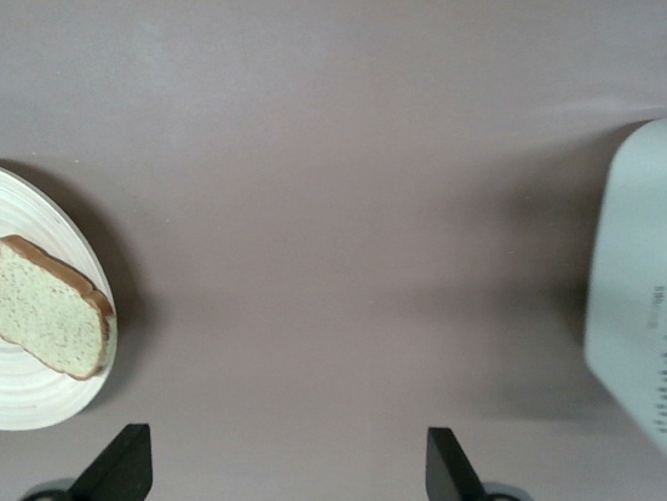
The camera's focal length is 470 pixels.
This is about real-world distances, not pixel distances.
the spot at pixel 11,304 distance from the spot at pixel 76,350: 8.7 cm
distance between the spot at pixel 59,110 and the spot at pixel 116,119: 5.7 cm
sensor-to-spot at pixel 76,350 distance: 45.0 cm
